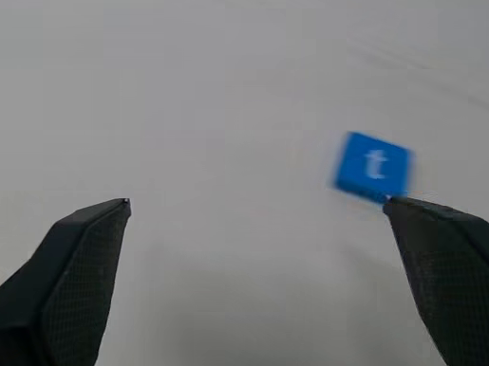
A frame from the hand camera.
Would a 1 centimeter slot accommodate the blue tile seen at [373, 171] widthwise? Answer yes or no. No
Tell me how far into the scene the blue tile seen at [373, 171] sits, measured from the camera. Approximately 18.0 centimeters
